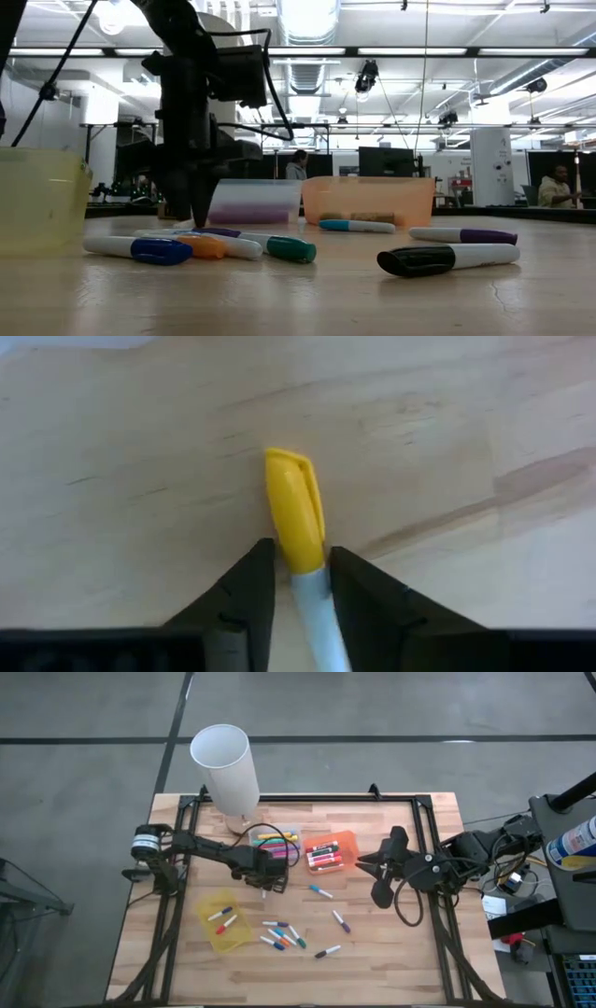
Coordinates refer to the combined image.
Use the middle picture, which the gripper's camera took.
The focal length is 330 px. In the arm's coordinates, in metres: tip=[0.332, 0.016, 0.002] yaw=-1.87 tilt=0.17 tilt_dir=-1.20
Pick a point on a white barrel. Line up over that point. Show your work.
White barrel: pixel (318, 611)
Going straight down, the gripper lands at: (303, 559)
Gap right in the image ≈ 0.003 m
Gap up in the image ≈ -0.013 m
Image right, in the arm's axes = (cos(yaw), sin(yaw)) = (cos(-1.87), sin(-1.87)) = (-0.295, -0.956)
Image up, in the arm's axes = (-sin(yaw), cos(yaw)) = (0.956, -0.295)
Move = gap right × image right + gap up × image up = 0.003 × (-0.295, -0.956) + (-0.013) × (0.956, -0.295) = (-0.013, 0.001) m
New position = tip + move = (0.332, 0.016) + (-0.013, 0.001) = (0.319, 0.017) m
Distance to move = √((-0.013)² + 0.001²) = 0.013 m
Lined up to begin with (within 0.02 m)? 0.013 < 0.02, so yes
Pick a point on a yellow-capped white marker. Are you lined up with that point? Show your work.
Yellow-capped white marker: pixel (294, 509)
Going straight down, the gripper lands at: (303, 559)
Gap right in the image ≈ -0.006 m
Gap up in the image ≈ 0.021 m
Image right, in the arm's axes = (cos(yaw), sin(yaw)) = (cos(-1.87), sin(-1.87)) = (-0.295, -0.956)
Image up, in the arm's axes = (-sin(yaw), cos(yaw)) = (0.956, -0.295)
Move = gap right × image right + gap up × image up = -0.006 × (-0.295, -0.956) + 0.021 × (0.956, -0.295) = (0.022, 0.000) m
New position = tip + move = (0.332, 0.016) + (0.022, 0.000) = (0.354, 0.016) m
Distance to move = √(0.022² + 0.000²) = 0.022 m
Lined up (within 0.02 m)? 0.022 ≥ 0.02, so no
